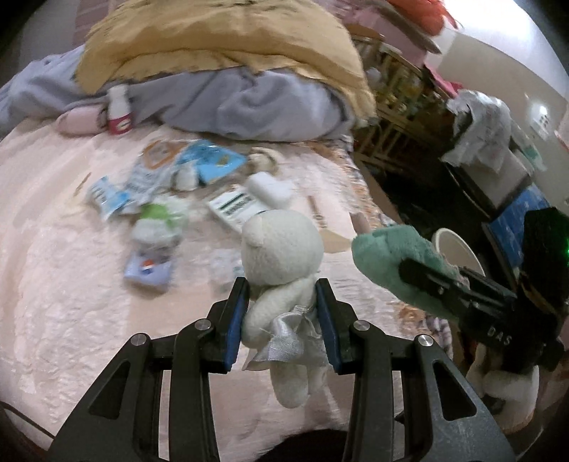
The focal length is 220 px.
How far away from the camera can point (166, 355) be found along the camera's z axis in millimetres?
61

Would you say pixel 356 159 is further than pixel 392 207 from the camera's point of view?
Yes

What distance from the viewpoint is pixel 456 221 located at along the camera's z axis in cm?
111.2

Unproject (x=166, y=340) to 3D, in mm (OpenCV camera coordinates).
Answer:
(-44, 41, 68)

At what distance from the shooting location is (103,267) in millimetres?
185

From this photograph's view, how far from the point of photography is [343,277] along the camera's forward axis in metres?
0.252

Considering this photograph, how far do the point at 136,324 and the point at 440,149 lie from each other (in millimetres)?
1621

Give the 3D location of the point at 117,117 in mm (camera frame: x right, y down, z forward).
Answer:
(-320, -225, 296)

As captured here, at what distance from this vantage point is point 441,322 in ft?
0.790

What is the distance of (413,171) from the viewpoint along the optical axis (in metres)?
1.241

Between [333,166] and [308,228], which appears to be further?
[333,166]

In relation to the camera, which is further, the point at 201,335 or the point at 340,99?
the point at 340,99

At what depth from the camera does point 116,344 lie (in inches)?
5.53

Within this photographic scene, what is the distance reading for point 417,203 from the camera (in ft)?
4.348

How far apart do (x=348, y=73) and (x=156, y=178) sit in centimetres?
39.9

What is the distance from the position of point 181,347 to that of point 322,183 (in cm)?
33.2

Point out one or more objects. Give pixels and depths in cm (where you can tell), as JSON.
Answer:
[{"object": "cream plush bear", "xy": [281, 256], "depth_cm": 10.0}, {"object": "small red-and-white bottle", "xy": [119, 110], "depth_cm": 29.1}, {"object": "yellow quilt", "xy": [221, 39]}, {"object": "white box", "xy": [231, 206], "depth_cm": 25.6}]

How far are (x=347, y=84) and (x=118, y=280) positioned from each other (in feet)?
1.635
